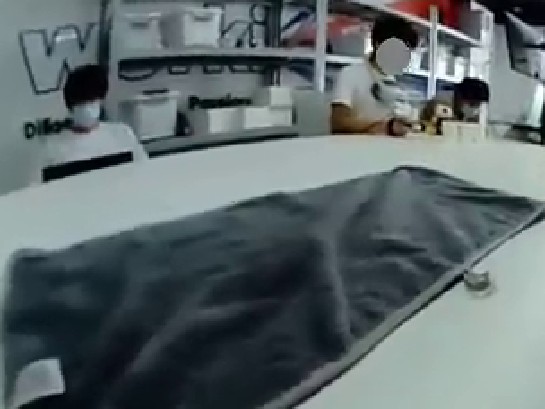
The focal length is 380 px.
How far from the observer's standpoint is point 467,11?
4.391m

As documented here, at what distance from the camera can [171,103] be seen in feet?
7.217

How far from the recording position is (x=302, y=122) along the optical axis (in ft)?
8.391

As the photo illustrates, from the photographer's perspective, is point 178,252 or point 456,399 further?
point 178,252

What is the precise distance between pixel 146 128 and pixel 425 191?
203.7 cm

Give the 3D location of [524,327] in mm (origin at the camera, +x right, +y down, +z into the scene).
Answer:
(173, 83, 209)

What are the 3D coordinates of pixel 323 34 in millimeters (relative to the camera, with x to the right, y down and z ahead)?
(332, -1360, 2792)

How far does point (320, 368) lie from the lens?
192 millimetres

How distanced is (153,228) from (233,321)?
22.5cm

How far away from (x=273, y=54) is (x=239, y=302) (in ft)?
8.423

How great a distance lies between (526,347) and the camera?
18.8cm

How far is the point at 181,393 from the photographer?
17.8 cm

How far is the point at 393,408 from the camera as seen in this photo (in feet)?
0.526

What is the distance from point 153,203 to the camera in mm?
586

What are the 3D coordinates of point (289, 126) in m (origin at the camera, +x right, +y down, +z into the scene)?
(0.103, -0.544, 2.612)

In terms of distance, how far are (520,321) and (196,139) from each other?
7.496 ft

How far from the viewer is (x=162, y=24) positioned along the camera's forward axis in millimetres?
2144

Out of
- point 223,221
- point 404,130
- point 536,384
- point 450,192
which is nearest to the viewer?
point 536,384

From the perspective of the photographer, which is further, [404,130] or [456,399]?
[404,130]

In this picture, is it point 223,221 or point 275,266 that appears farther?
point 223,221

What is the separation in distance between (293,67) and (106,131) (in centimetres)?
190.0

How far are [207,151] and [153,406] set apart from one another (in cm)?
107.6

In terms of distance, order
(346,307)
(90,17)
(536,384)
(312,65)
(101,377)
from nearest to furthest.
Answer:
(536,384)
(101,377)
(346,307)
(90,17)
(312,65)
